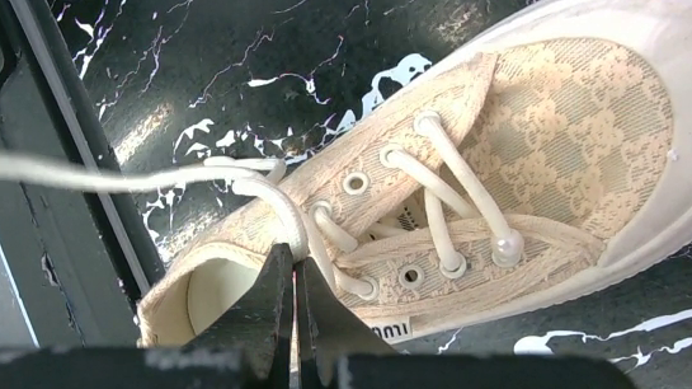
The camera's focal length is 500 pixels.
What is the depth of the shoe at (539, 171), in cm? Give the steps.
True size ≈ 8.9 cm
Endpoints: (472, 42), (600, 289)
Size in the image = √((600 - 472)² + (289 - 42)²) = 278 px
Distance = focal length × true size / size in the image = 500 × 8.9 / 278 = 16.0 cm
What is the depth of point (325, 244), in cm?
16.8
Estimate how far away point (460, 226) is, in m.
0.158
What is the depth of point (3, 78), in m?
0.384
